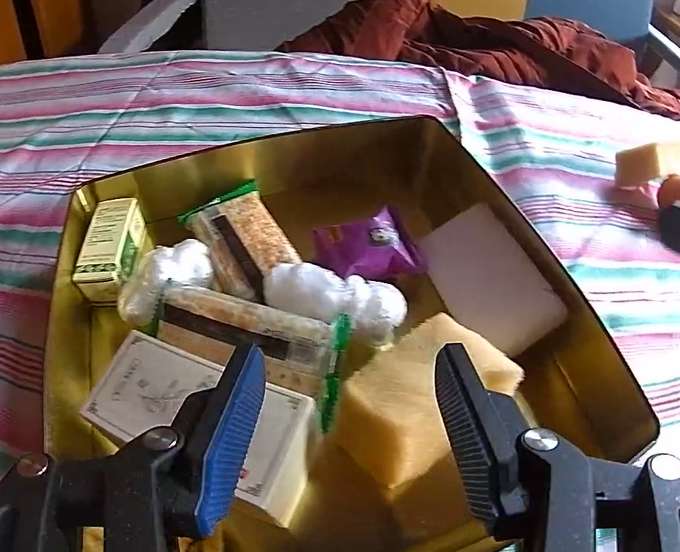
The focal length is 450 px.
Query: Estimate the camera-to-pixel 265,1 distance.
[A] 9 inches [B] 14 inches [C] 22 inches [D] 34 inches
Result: D
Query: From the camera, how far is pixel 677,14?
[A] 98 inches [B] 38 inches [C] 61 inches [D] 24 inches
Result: B
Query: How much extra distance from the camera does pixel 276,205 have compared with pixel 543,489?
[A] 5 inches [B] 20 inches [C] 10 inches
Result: C
